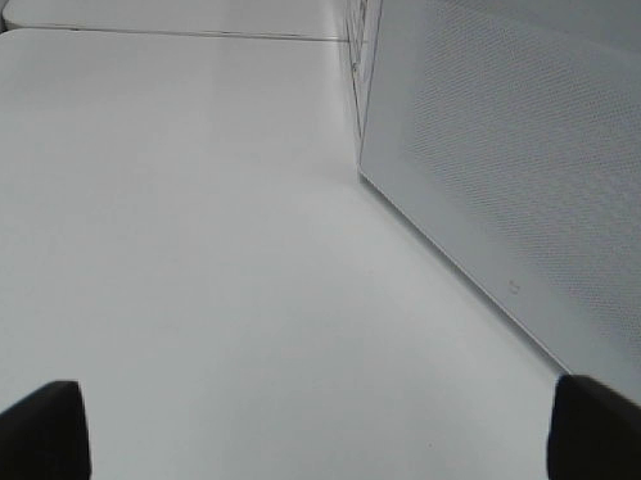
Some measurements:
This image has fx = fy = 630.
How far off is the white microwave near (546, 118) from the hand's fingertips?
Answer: Roughly 29 cm.
